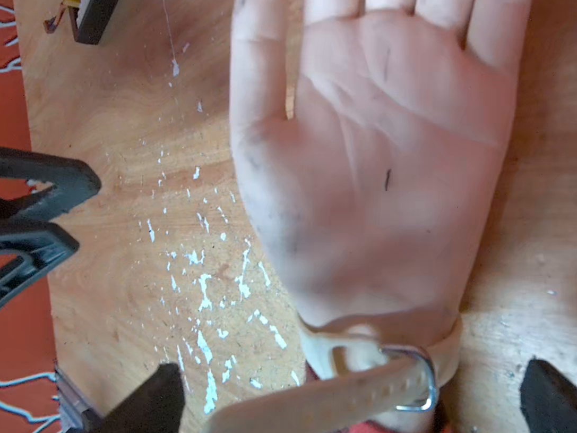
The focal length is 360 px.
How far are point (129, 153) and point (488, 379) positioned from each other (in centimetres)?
34.7

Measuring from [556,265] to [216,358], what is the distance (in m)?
0.24

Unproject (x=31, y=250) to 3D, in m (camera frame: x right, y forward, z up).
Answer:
(-0.088, 0.146, -0.010)

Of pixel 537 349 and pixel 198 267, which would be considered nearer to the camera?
pixel 537 349

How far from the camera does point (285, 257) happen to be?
4.53 inches

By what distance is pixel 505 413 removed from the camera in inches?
4.87

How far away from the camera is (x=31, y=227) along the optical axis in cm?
13.9

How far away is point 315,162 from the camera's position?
0.355 feet

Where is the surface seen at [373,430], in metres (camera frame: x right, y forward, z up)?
(0.028, 0.118, -0.063)

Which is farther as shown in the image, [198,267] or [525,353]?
[198,267]

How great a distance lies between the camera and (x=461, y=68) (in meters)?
0.10

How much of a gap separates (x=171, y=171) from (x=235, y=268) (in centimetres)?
10.4

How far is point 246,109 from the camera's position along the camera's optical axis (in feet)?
0.36

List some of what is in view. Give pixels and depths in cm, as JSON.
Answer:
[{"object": "watch", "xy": [351, 392], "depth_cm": 9.2}]

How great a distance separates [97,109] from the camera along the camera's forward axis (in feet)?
1.39

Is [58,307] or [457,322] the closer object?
[457,322]

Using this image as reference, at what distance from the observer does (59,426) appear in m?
0.78

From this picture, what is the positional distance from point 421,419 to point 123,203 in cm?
35.5
